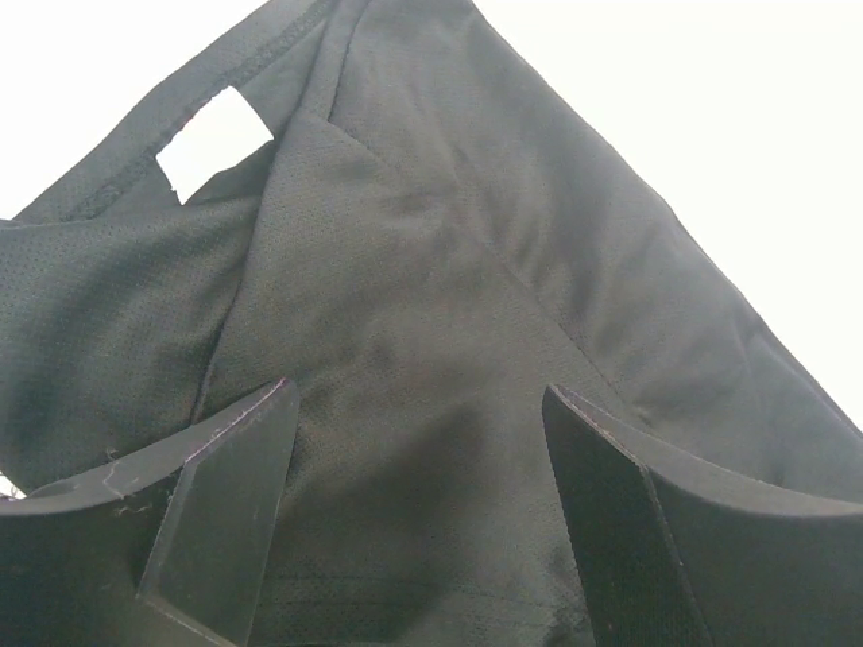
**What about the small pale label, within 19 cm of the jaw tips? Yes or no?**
yes

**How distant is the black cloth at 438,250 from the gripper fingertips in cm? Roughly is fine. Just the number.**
5

